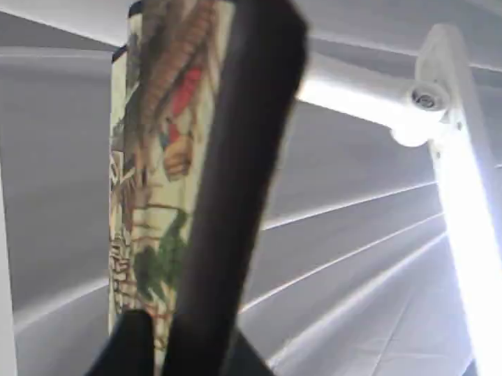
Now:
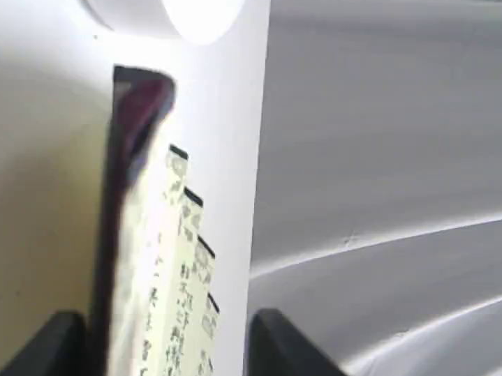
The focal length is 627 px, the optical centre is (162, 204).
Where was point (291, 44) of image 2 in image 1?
[62, 95]
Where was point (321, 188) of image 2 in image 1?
[103, 218]
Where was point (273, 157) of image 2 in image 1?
[58, 194]
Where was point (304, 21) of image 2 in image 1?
[70, 75]
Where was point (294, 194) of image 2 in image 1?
[80, 226]
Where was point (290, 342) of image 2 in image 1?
on the gripper
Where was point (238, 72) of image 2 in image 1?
out of view
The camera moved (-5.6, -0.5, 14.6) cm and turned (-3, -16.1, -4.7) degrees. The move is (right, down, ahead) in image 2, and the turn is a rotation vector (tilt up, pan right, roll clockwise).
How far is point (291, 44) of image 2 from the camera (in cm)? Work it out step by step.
In image 1: (62, 95)
Lens distortion: small
With the camera's turn undone = (62, 95) rotated by (3, 16.1, 4.7) degrees = (250, 60)
Shift in x = 250 − 291 = -41 px
Pixels from centre = 250 − 162 = 88 px
Depth = (focal length × move right − pixels from centre × move ahead) ÷ shift = (627 × (-5.6) − 88 × 14.6) ÷ (-41) = (-3511.2 − 1284.8) ÷ (-41) = -4796 ÷ (-41) = 117.0 cm
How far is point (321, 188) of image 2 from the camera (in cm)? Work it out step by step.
In image 1: (103, 218)
Lens distortion: small
With the camera's turn undone = (103, 218) rotated by (3, 16.1, 4.7) degrees = (281, 187)
Shift in x = 281 − 321 = -40 px
Pixels from centre = 281 − 162 = 119 px
Depth = (focal length × move right − pixels from centre × move ahead) ÷ shift = (627 × (-5.6) − 119 × 14.6) ÷ (-40) = (-3511.2 − 1737.4) ÷ (-40) = -5248.6 ÷ (-40) = 131.2 cm
